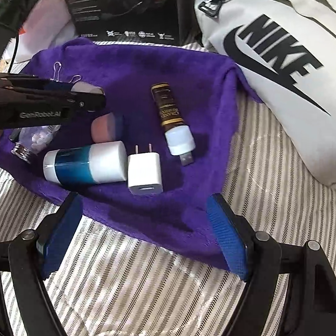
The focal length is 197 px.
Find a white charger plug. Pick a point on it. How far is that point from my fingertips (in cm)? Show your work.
Where the fingertips would meet: pixel (147, 198), depth ≈ 12.9 cm
White charger plug: pixel (144, 174), depth ≈ 15.6 cm
Forward = object depth − fingertip depth = 15.6 − 12.9 = 2.7 cm
Right of the fingertips ≈ -0.2 cm
Down from the fingertips ≈ -1.2 cm
Total distance = √(forward² + right² + down²) = √(2.7² + (-0.2)² + (-1.2)²) = 3.0 cm
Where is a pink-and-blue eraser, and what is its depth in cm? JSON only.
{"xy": [107, 128], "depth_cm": 19.3}
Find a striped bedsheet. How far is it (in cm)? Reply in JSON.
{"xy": [252, 150], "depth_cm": 18.3}
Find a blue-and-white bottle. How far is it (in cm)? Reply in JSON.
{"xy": [84, 163], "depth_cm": 15.9}
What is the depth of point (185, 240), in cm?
11.7
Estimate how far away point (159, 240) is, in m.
0.12
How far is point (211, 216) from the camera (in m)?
0.10
